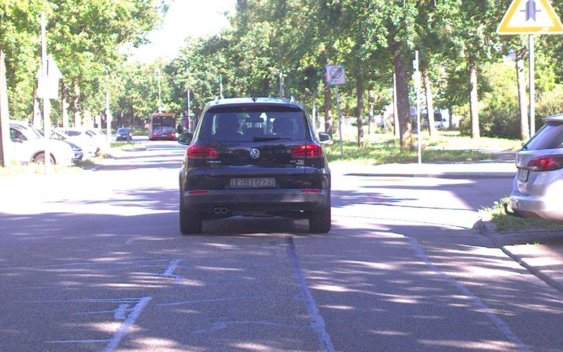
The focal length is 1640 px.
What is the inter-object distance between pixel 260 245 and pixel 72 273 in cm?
296

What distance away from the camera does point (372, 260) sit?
16.6 meters

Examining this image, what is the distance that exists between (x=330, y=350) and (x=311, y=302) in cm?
278

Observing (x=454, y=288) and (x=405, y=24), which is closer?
(x=454, y=288)

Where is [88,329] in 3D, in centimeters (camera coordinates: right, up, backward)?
(-137, -108, -1172)

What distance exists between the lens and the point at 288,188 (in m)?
18.7

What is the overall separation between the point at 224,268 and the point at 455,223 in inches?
256

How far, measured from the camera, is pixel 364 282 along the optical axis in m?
14.6

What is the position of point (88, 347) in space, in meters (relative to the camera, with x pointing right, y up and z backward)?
(-1.26, -1.11, -10.73)

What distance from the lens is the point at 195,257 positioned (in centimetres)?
1703

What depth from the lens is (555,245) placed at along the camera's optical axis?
17.9 meters

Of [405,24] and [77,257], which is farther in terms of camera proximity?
[405,24]

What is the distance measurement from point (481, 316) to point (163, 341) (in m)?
2.67

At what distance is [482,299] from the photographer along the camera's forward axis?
1326 cm

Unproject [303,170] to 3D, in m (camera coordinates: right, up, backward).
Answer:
(0.25, 0.07, -18.93)

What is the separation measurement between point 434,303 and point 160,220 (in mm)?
10357

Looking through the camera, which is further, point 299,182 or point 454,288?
point 299,182

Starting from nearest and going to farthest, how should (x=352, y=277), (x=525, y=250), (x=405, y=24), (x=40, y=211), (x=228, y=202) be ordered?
(x=352, y=277) → (x=525, y=250) → (x=228, y=202) → (x=40, y=211) → (x=405, y=24)

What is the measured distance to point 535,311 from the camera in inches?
493

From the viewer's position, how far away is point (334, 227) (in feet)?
63.9

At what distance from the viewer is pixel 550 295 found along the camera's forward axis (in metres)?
13.7

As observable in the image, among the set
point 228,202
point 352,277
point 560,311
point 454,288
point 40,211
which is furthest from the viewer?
point 40,211

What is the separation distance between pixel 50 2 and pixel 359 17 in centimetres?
916
